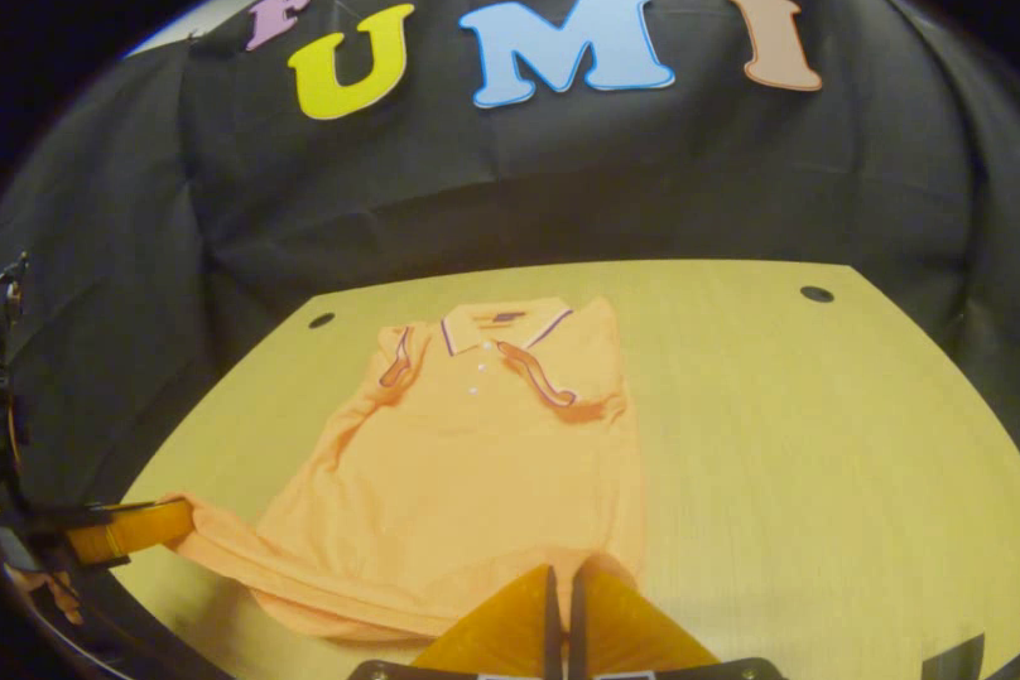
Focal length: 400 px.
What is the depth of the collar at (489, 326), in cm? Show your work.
Physical size ≈ 15.5 cm
Edge pixels: (442, 331), (561, 321)
Size in the image = √((561 − 442)² + (331 − 321)²) = 119 px
Distance = focal length × physical size ÷ size in the image = 400 × 15.5 ÷ 119 = 52.1 cm
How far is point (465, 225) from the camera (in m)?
0.659
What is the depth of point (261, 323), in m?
0.807
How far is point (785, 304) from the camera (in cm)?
48.8
